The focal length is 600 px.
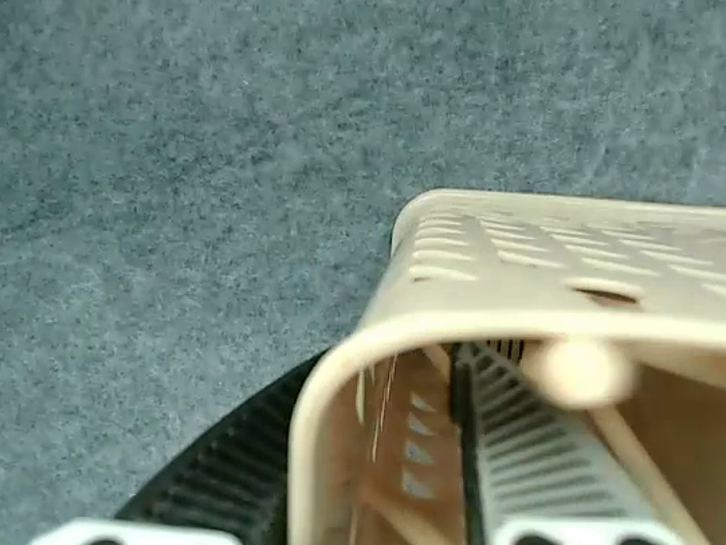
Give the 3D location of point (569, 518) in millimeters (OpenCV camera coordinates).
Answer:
(27, 32, 79)

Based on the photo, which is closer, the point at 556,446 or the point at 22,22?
the point at 556,446

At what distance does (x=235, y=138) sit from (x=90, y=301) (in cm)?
8.9

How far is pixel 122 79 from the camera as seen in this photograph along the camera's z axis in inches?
8.75

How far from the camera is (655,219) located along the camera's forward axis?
20.8 centimetres

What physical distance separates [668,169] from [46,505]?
28.4cm

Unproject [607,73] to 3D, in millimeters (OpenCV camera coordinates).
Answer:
(82, -67, 203)

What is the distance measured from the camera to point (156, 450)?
0.833ft

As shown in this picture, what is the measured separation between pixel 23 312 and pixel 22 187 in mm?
50

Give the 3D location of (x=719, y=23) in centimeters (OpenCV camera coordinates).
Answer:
(11.6, -8.1, 19.5)

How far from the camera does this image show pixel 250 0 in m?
0.211

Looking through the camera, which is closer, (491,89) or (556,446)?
(556,446)

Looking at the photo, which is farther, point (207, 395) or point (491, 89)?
point (207, 395)

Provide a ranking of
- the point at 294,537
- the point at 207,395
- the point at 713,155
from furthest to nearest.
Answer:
the point at 207,395 > the point at 713,155 > the point at 294,537

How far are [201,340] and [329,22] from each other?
0.129m

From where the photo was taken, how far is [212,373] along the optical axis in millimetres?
243

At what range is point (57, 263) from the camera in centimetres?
24.1

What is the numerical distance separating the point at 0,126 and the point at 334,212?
0.131 meters

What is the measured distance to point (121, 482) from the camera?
259 mm

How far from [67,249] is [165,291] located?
4.2 centimetres

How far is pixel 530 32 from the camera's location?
7.99 inches

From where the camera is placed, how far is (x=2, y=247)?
0.795 feet

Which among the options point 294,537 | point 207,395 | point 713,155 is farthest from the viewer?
point 207,395
